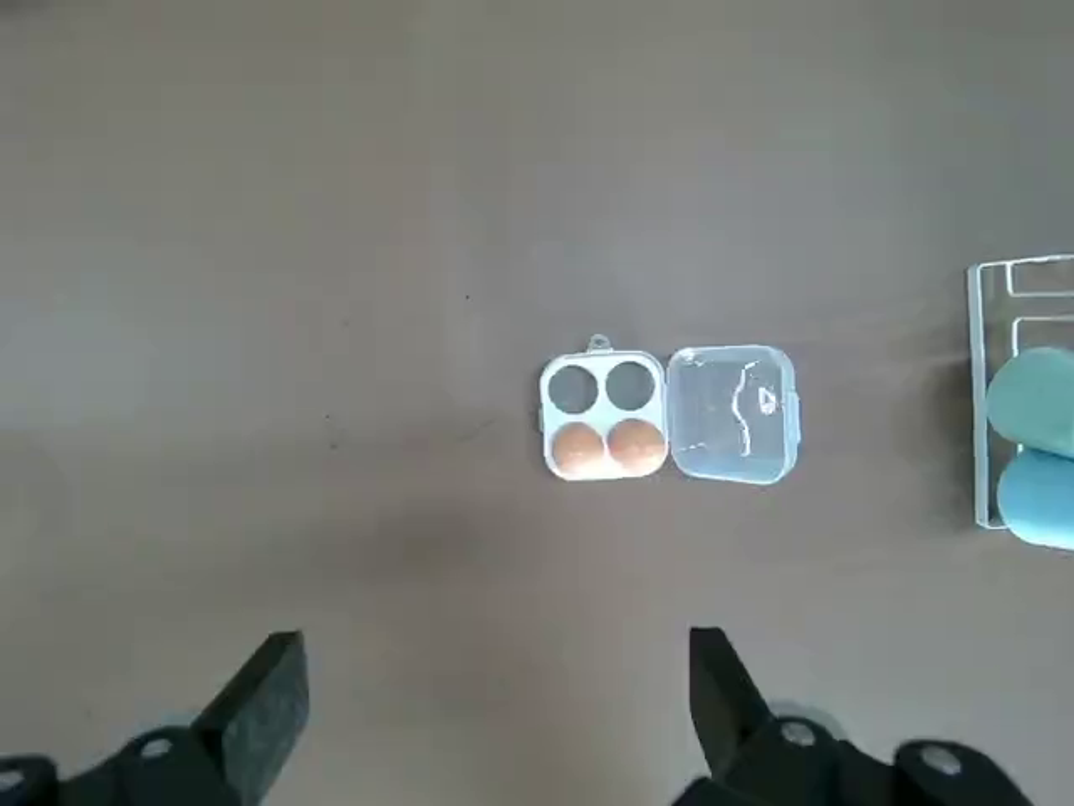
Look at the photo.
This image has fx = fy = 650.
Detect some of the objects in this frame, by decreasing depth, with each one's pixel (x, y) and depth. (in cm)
white wire dish rack: [1014, 306], 54.3 cm
clear plastic egg box: [720, 412], 52.7 cm
brown egg: [636, 445], 52.4 cm
brown egg: [578, 452], 52.2 cm
light blue cup: [1036, 491], 44.9 cm
light blue cup: [1031, 398], 44.4 cm

